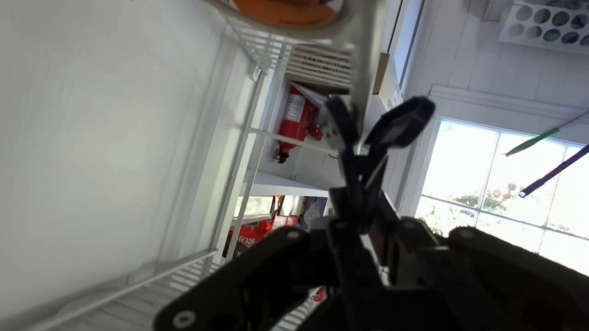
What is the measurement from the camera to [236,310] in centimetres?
8.6

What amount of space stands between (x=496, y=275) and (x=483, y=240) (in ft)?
0.041

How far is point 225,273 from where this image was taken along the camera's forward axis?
0.098 m

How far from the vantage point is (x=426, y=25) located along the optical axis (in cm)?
139.5

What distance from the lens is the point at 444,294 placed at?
8.5cm

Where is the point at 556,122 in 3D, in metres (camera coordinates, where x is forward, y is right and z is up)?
(1.260, 0.966, 0.172)

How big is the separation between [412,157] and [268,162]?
1.952ft

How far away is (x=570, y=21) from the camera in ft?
3.670

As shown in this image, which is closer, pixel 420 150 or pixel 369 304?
pixel 369 304

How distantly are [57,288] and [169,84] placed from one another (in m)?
0.130

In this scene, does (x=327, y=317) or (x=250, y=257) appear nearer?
(x=327, y=317)

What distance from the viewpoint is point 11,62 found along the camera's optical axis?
125 mm

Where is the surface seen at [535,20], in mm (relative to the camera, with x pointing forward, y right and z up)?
(1156, 815, 506)

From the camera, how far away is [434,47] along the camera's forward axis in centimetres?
138.3

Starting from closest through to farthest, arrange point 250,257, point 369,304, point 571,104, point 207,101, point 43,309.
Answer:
1. point 369,304
2. point 250,257
3. point 43,309
4. point 207,101
5. point 571,104

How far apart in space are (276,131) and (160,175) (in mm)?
986

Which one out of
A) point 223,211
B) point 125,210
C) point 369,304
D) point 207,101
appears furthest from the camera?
point 223,211

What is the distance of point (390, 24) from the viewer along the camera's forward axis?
85.1cm

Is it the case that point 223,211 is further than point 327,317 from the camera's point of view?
Yes

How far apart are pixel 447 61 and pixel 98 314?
1478 mm

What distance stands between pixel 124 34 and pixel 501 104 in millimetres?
1450

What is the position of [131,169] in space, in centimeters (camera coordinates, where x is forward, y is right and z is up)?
(20.5, -10.1, -0.1)

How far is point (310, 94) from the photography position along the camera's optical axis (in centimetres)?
99.3
